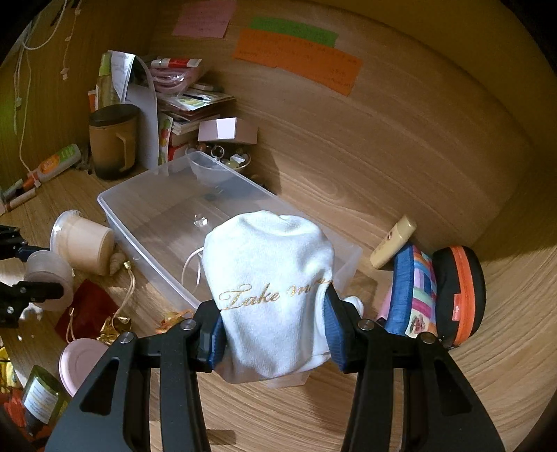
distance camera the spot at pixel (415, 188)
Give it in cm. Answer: 26.9
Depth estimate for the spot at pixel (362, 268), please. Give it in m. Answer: 0.317
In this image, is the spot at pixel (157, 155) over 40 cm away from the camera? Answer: no
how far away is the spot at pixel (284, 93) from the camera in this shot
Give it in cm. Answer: 27.8
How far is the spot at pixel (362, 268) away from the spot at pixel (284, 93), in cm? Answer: 29.8
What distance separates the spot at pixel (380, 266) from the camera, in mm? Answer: 318
